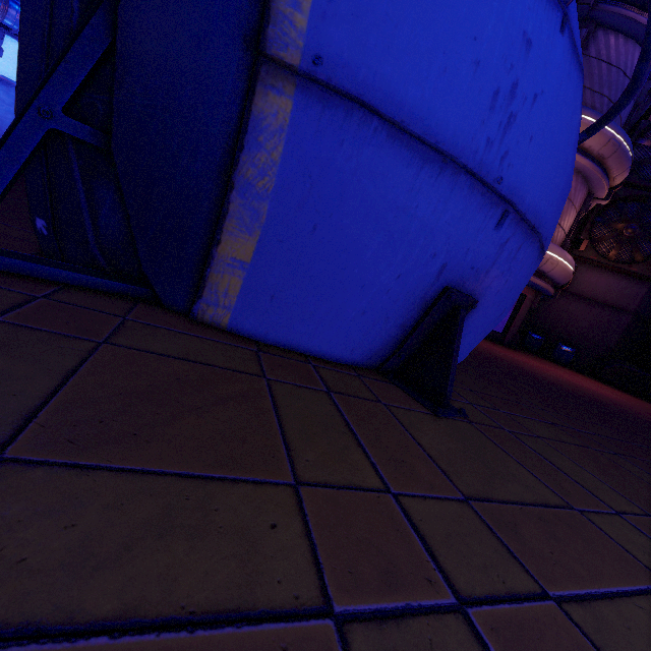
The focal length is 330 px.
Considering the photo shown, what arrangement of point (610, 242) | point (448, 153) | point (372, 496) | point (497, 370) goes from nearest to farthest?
point (372, 496), point (448, 153), point (497, 370), point (610, 242)

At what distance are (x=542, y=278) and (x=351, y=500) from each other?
51.8ft

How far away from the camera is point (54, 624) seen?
0.62 meters

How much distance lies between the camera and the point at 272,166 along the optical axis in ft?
6.57

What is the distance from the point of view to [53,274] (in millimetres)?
2166

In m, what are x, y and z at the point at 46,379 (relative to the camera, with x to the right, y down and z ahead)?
(-1.08, 0.21, 1.25)

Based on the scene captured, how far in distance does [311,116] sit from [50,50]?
1.74 metres

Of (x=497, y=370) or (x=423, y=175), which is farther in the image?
(x=497, y=370)

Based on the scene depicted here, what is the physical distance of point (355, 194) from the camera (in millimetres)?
2121

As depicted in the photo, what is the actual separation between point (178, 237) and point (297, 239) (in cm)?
83

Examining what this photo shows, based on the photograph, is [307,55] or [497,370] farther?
[497,370]

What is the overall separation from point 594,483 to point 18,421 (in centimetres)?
338

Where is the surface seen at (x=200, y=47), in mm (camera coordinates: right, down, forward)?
(-708, -1582, 1851)

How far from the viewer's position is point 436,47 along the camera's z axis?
1.99 meters

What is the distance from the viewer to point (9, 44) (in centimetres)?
2319

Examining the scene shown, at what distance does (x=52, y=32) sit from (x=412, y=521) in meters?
3.39

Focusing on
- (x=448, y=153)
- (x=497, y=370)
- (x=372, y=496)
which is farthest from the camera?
(x=497, y=370)

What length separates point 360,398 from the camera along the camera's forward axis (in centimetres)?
229

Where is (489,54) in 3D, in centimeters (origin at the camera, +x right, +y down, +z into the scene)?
(106, -175, 210)

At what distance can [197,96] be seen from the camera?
75.5 inches

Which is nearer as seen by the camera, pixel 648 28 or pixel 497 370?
pixel 648 28

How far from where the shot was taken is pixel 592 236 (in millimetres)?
18469

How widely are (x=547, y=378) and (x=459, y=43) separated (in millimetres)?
8675
